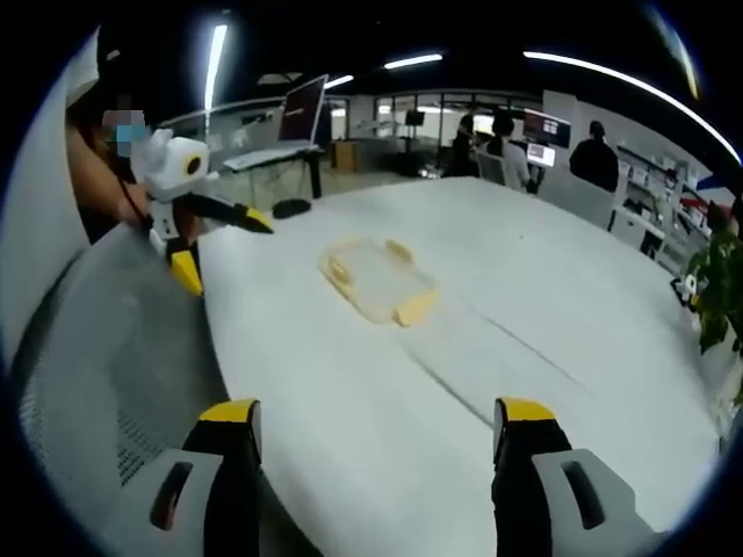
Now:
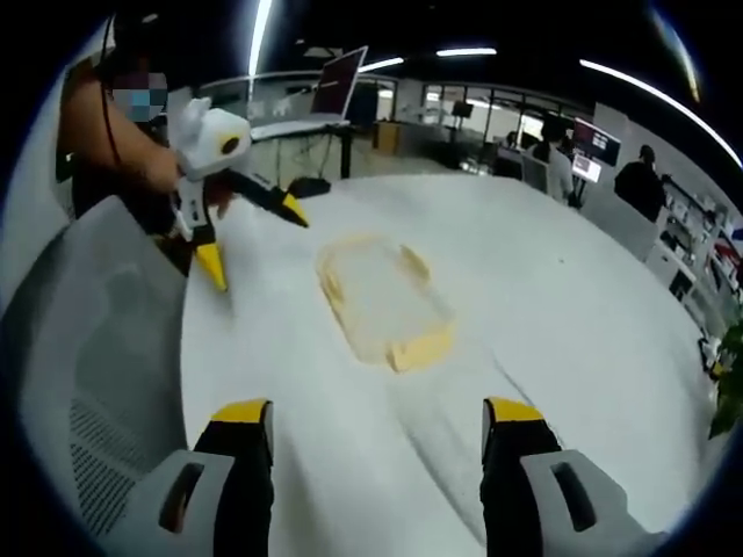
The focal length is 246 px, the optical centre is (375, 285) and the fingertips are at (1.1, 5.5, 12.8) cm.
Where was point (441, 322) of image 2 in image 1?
[428, 289]
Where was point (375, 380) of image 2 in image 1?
[387, 334]
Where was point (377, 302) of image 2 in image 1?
[376, 282]
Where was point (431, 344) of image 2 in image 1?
[425, 305]
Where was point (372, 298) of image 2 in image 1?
[371, 280]
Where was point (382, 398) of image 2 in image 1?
[395, 346]
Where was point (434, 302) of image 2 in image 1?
[420, 277]
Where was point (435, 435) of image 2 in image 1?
[445, 365]
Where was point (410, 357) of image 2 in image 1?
[409, 315]
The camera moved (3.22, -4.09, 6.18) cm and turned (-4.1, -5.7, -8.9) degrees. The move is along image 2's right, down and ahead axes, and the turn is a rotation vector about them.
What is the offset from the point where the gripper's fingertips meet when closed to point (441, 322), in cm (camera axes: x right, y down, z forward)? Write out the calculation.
Match in image 1: (428, 289)
Lens distortion: small
With the camera's turn undone = (428, 289) rotated by (4.1, 5.7, 8.9) degrees = (454, 282)
Parallax in y = 282 − 322 = -40 px
Pixels from centre = 282 − 285 = -3 px
Depth = (focal length × move down − pixels from centre × move ahead) ÷ parallax = (246 × (-4.09) − (-3) × 6.18) ÷ (-40) = (-1006.14 − (-18.54)) ÷ (-40) = -987.6 ÷ (-40) = 24.7 cm
Right of the camera ≈ 6.9 cm
Down from the camera ≈ 3.8 cm
Offset = (right, down, depth) − fingertips = (6.9, 3.8, 24.7) − (1.1, 5.5, 12.8) = (5.8, -1.7, 11.9) cm
If I closed now, would that point be between the fingertips? no
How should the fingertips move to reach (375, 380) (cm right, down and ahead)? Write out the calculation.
Match in image 1: (387, 334)
Lens distortion: small
With the camera's turn undone = (387, 334) rotated by (4.1, 5.7, 8.9) degrees = (405, 319)
Parallax in y = 319 − 380 = -61 px
Pixels from centre = 319 − 285 = 34 px
Depth = (focal length × move down − pixels from centre × move ahead) ÷ parallax = (246 × (-4.09) − 34 × 6.18) ÷ (-61) = (-1006.14 − 210.12) ÷ (-61) = -1216.26 ÷ (-61) = 19.9 cm
Right of the camera ≈ 0.0 cm
Down from the camera ≈ 8.1 cm
Offset = (right, down, depth) − fingertips = (0.0, 8.1, 19.9) − (1.1, 5.5, 12.8) = (-1.1, 2.6, 7.1) cm
If I closed now, would that point be between the fingertips? no
